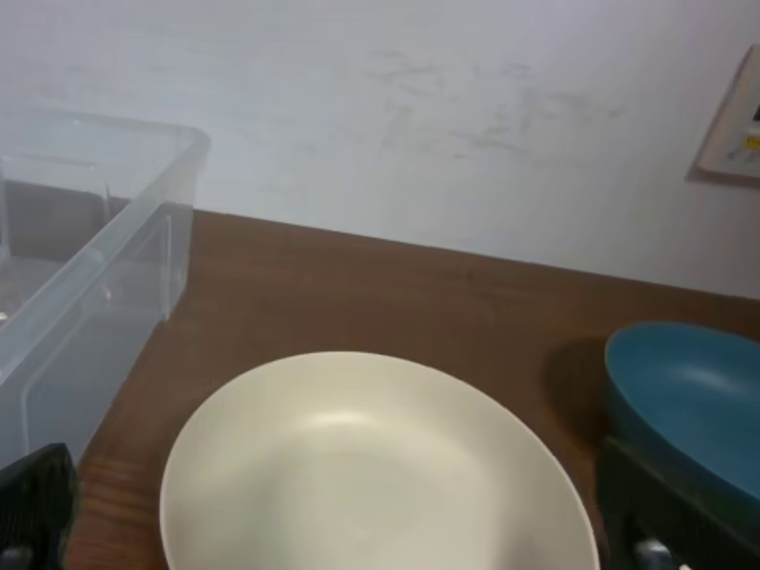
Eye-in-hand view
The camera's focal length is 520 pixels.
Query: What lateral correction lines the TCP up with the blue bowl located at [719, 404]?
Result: 311 mm right
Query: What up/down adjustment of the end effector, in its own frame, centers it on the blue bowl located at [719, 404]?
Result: 182 mm down
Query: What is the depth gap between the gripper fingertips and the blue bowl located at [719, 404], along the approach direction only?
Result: Approximately 255 mm
